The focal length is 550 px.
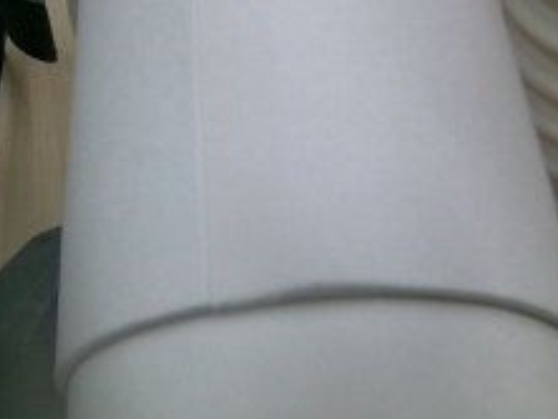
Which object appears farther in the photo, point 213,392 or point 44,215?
point 44,215

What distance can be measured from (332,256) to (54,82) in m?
0.329

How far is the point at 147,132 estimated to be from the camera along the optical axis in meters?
0.059

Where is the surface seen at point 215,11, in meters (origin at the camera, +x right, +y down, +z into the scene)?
(-0.007, -0.022, 0.061)

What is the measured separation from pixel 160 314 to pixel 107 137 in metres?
0.024

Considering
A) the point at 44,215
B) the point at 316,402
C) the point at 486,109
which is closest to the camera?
the point at 316,402

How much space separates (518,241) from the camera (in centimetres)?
6.0

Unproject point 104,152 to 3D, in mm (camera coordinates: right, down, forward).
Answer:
(-20, -7, 63)

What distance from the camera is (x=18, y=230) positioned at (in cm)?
25.1

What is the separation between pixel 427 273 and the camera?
0.052 metres

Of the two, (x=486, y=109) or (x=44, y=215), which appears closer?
(x=486, y=109)

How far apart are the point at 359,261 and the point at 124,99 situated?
1.31 inches

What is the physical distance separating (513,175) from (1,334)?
6.2cm

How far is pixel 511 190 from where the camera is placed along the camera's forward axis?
6.4 centimetres

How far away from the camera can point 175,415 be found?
47 millimetres

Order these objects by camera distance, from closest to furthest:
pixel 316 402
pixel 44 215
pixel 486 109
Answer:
1. pixel 316 402
2. pixel 486 109
3. pixel 44 215

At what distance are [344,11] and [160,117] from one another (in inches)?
0.92

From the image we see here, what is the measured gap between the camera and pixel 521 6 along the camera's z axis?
0.471ft

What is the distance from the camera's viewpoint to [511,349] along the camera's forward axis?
5.3cm

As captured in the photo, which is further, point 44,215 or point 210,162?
point 44,215

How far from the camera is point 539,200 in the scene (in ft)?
0.220

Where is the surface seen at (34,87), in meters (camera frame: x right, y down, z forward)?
(-0.153, -0.077, 0.334)
